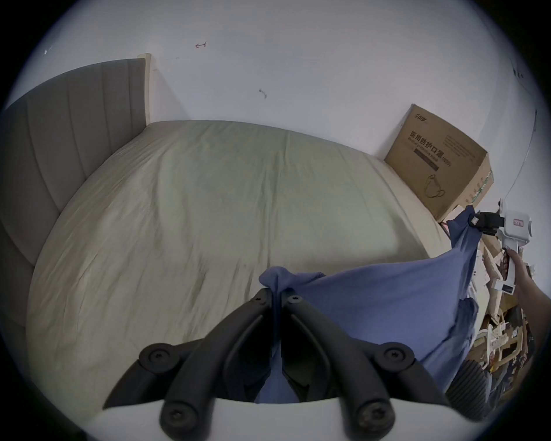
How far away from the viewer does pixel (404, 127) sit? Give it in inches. 30.9in
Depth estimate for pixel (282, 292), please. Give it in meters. 0.101m
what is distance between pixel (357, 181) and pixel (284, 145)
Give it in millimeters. 308mm
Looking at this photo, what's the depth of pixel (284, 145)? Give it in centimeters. 60.2cm
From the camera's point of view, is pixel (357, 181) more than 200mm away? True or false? True
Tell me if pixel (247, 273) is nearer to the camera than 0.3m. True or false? True
